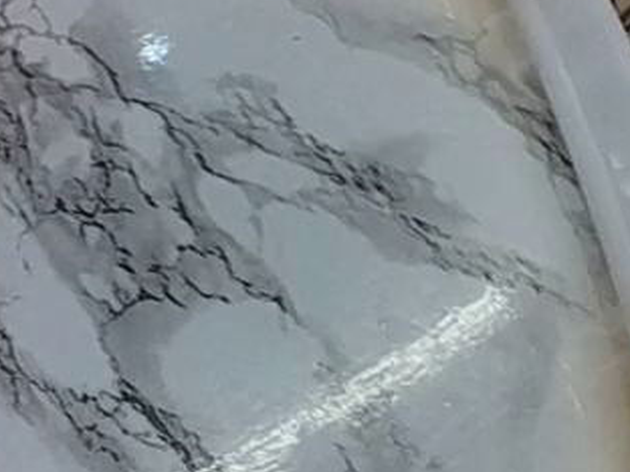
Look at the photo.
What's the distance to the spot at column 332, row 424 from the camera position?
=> 0.189 meters
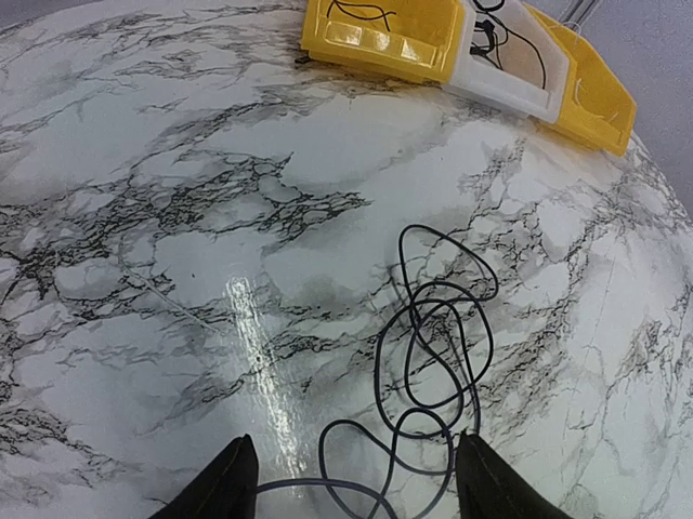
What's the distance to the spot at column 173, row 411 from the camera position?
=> 0.139 meters
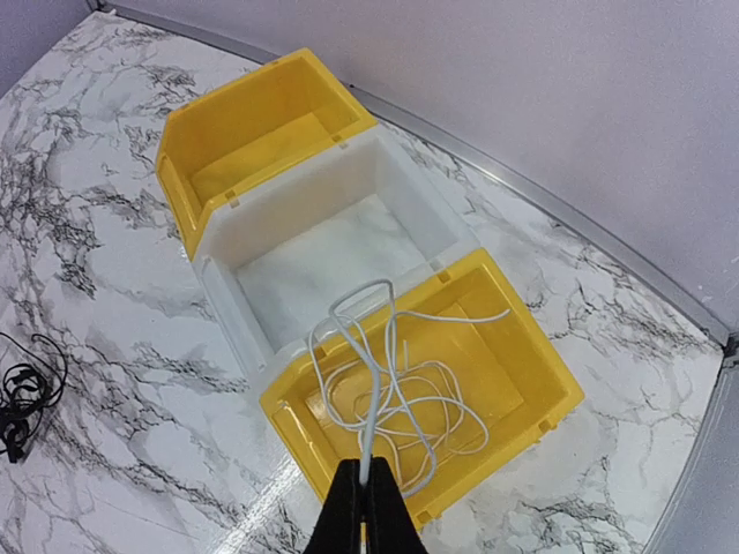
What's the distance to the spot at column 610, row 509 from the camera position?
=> 0.248 meters
